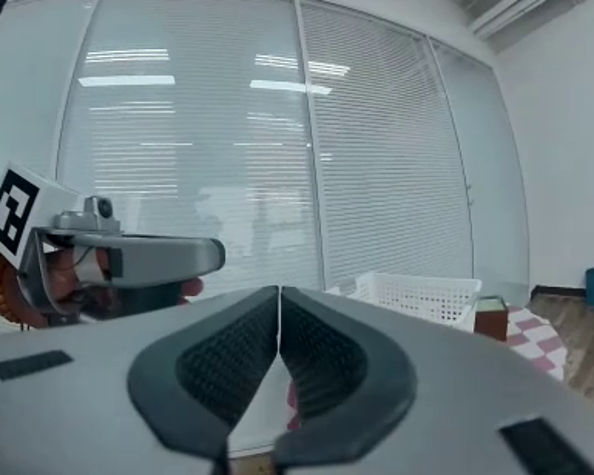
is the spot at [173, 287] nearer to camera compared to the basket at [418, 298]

yes

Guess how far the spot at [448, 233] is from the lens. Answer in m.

1.297 m

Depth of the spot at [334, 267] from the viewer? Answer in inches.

41.0 in

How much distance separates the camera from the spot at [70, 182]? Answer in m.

0.656 m

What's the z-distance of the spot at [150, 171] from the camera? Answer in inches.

30.1 in

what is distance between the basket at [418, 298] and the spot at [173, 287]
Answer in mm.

716 mm

